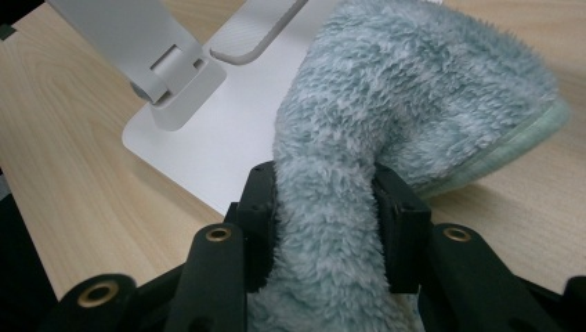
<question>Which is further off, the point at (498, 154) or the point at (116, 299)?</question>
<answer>the point at (498, 154)</answer>
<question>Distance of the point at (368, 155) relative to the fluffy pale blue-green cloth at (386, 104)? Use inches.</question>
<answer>about 0.6 inches</answer>
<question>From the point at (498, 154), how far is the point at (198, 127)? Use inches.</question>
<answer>about 5.5 inches</answer>
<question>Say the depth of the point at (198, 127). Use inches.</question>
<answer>about 6.5 inches</answer>
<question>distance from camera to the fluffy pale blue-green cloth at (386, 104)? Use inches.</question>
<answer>about 3.4 inches</answer>
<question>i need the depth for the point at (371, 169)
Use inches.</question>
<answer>about 3.3 inches</answer>
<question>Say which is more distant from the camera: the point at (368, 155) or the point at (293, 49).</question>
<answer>the point at (293, 49)</answer>
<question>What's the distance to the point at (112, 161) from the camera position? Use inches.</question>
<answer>about 7.4 inches</answer>
